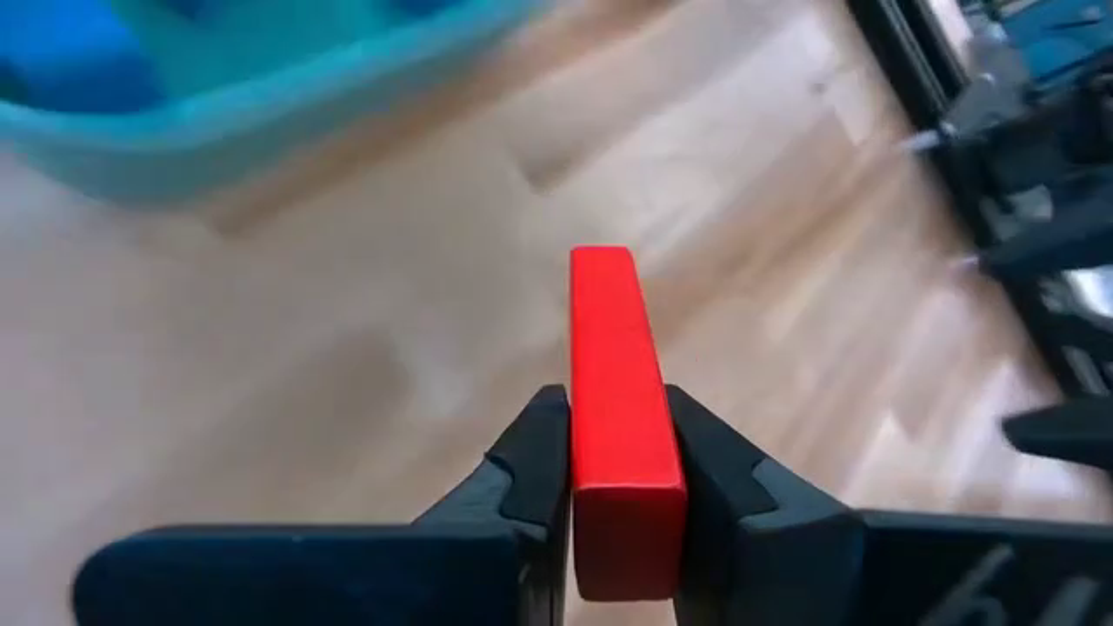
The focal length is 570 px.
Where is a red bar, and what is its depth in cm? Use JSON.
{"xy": [628, 475], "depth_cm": 7.4}
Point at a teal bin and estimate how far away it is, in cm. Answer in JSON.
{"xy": [331, 59], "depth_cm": 20.3}
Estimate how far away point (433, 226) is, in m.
0.214
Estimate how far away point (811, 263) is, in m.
0.327
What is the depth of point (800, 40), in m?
0.368
